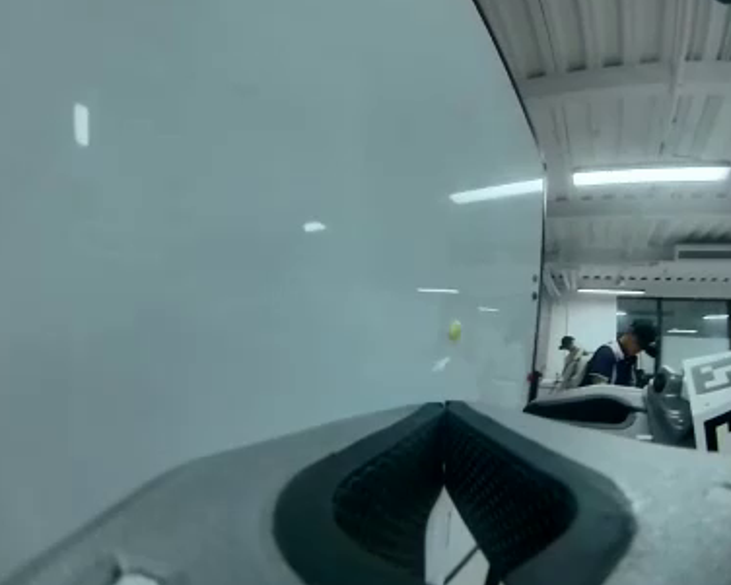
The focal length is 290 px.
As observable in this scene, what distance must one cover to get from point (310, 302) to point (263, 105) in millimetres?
109

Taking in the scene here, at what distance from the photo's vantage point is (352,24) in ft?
0.552

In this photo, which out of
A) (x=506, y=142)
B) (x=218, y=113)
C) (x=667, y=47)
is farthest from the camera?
(x=667, y=47)

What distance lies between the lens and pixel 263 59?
0.435ft

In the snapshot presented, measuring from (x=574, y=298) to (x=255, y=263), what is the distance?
14.159ft

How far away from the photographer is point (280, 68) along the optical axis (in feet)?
0.461

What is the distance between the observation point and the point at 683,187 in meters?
1.609

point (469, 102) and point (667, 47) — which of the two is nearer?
point (469, 102)

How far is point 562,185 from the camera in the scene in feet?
7.800

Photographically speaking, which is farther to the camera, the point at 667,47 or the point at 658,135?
the point at 658,135

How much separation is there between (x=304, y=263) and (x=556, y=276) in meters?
3.969

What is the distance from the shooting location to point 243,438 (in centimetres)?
14.6

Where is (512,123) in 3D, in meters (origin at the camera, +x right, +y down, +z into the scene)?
(0.257, -0.316, 0.440)

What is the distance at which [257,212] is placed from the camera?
5.73 inches

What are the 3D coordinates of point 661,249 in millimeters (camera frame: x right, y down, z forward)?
(3686, -488, 2469)

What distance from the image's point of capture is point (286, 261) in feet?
0.526

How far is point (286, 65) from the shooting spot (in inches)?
5.61

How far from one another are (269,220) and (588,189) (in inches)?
128.35

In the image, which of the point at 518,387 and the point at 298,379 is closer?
the point at 298,379

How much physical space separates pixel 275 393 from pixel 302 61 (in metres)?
0.189

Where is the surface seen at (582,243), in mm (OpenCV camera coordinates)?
(2751, -605, 3047)

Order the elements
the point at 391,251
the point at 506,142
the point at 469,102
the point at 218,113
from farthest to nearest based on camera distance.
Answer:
the point at 506,142, the point at 469,102, the point at 391,251, the point at 218,113

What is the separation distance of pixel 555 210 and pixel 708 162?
5.738 ft
